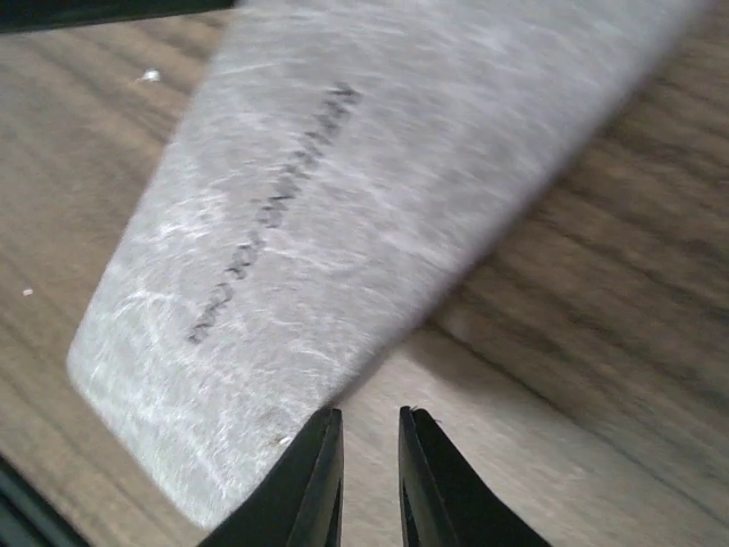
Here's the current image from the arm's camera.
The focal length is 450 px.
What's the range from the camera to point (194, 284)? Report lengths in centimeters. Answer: 9.9
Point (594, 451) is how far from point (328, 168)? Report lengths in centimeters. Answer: 9.2
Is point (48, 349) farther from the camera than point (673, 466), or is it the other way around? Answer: point (48, 349)
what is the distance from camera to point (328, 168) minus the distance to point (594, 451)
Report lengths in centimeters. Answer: -2.6
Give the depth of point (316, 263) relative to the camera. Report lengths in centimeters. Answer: 8.5
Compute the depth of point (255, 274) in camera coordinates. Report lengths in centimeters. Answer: 9.2
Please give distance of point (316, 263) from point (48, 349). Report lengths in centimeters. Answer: 16.0
